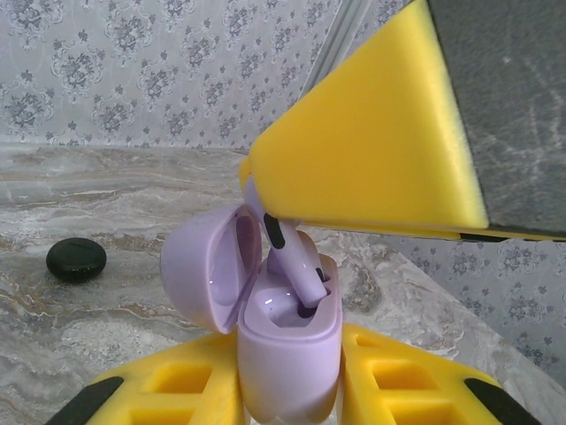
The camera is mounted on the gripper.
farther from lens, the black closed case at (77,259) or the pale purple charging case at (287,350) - The black closed case
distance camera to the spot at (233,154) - 0.703 meters
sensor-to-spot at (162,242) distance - 0.411 meters
